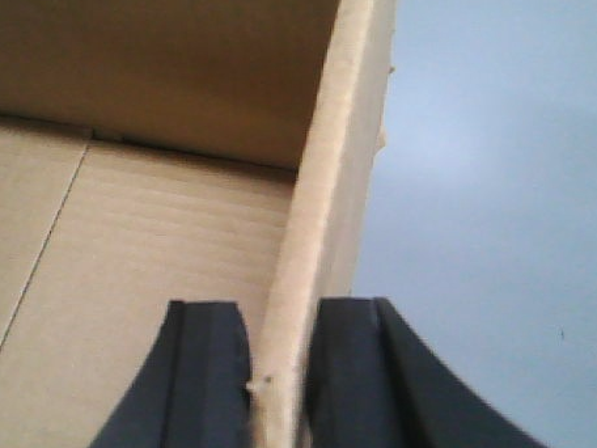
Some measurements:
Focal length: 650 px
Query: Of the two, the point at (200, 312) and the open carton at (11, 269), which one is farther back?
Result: the open carton at (11, 269)
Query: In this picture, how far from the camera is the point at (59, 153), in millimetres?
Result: 342 millimetres
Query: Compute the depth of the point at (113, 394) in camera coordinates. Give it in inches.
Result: 11.8 inches
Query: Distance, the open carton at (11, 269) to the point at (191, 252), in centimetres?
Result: 9.1 centimetres
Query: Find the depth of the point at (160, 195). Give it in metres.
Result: 0.334 metres
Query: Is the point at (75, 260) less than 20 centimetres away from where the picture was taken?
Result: no
